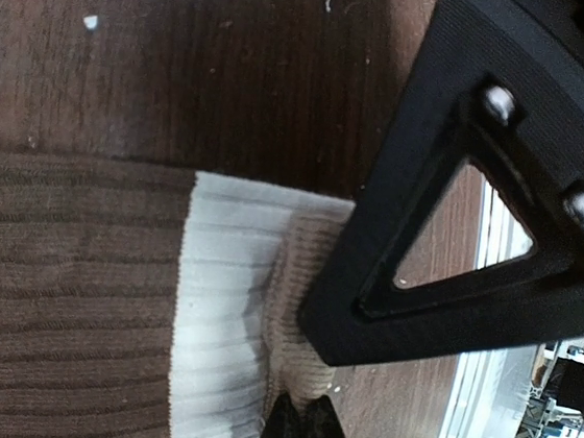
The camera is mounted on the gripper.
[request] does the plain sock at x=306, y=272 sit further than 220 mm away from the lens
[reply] No
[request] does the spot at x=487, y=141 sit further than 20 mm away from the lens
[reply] Yes
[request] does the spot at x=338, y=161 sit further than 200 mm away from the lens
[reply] No
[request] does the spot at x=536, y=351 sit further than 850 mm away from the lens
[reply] No
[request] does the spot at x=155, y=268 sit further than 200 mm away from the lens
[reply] No
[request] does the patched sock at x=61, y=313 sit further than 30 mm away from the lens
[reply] Yes
